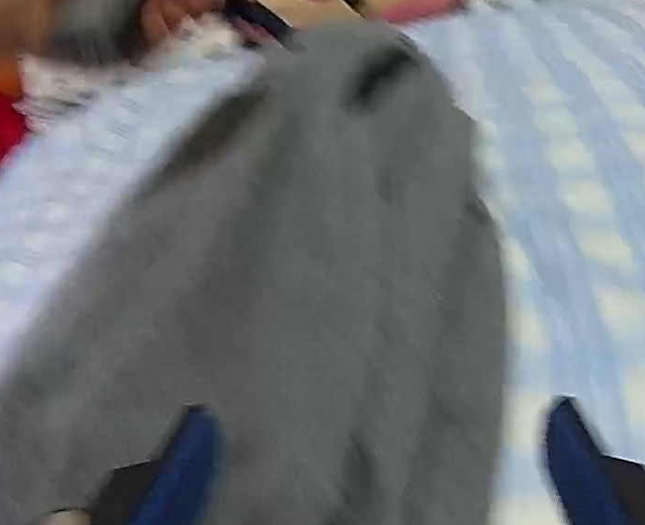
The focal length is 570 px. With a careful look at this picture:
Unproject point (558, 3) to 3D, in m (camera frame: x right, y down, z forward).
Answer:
(0.330, -0.374, 0.715)

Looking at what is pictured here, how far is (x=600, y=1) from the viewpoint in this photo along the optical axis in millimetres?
690

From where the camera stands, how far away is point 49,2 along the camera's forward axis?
0.231 meters

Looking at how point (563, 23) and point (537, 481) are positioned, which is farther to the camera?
point (563, 23)

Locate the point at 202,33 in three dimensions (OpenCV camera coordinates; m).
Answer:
(-0.189, -0.344, 0.815)

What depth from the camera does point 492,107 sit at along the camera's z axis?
0.447 metres

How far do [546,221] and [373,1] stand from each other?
53.6 cm

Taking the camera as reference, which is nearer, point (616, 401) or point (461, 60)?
point (616, 401)

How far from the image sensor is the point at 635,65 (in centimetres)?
44.3

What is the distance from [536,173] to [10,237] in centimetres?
54.0

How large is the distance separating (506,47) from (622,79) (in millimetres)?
189

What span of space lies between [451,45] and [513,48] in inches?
3.47

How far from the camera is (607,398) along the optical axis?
0.212 m

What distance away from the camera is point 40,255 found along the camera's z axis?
0.516m

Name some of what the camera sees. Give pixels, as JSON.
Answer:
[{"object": "sweater", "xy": [290, 311]}]

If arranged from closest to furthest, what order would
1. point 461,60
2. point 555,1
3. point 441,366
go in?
point 441,366
point 461,60
point 555,1

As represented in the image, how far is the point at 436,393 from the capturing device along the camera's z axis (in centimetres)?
22.8

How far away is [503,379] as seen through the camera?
0.225 metres
